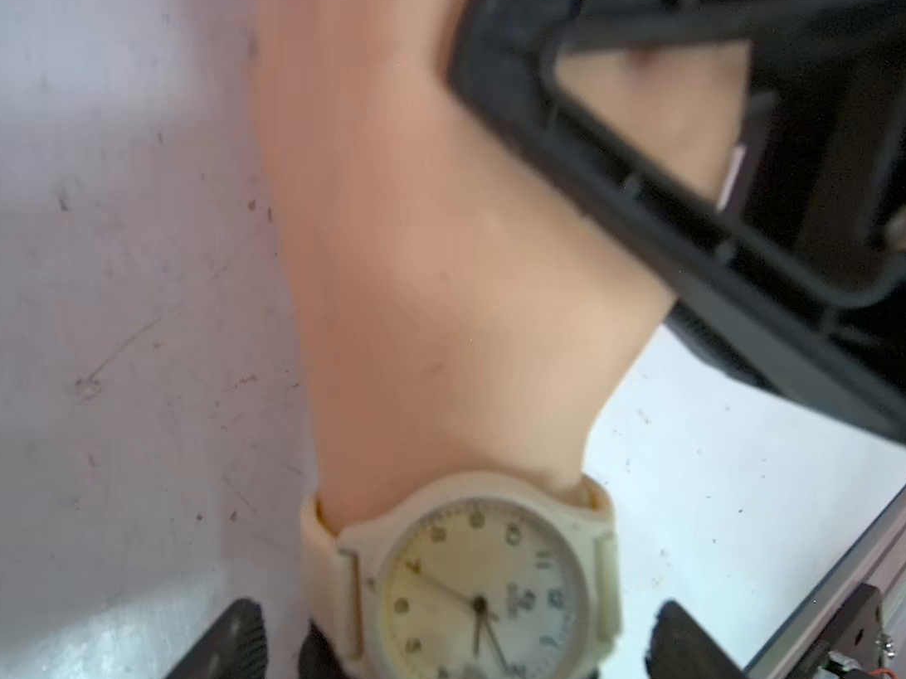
What's the lateral misalignment of the watch @ (482, 603) relative to the jaws? No need to be exact.
Answer:
6mm to the right
in the cam frame, jaws up or down toward the watch @ (482, 603)
[A] down [B] up
Answer:
B
